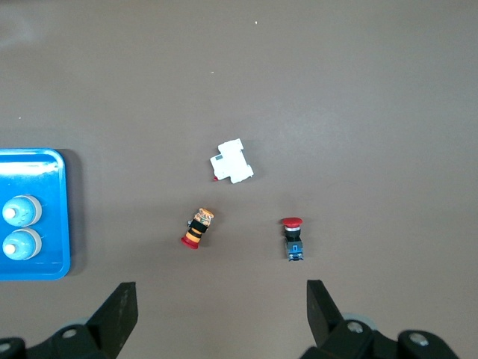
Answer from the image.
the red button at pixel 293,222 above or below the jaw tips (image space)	above
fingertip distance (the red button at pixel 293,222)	16 in
